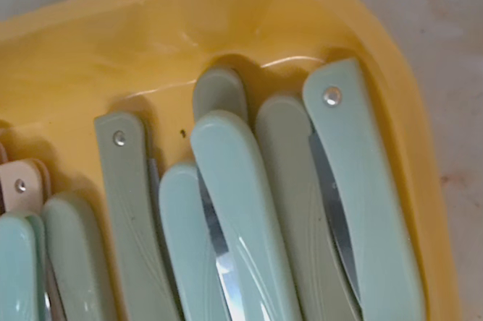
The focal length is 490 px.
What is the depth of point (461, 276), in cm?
17.5
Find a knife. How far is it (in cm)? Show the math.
Location: (351, 156)
Endpoints: (330, 218), (399, 200)
Span in the image = √((399 - 330)² + (218 - 200)²) = 71 px
True span ≈ 2.6 cm
Depth = focal length × true span / span in the image = 490 × 2.6 / 71 = 17.9 cm
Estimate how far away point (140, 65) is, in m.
0.19
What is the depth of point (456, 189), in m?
0.17
